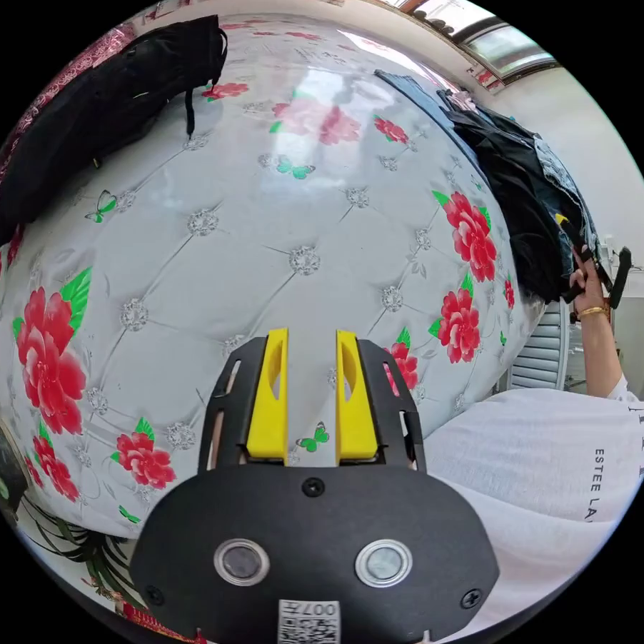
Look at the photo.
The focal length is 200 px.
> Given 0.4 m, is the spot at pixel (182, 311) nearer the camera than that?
Yes
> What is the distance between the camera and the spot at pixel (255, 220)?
0.209 m
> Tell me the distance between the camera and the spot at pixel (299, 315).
0.222 m
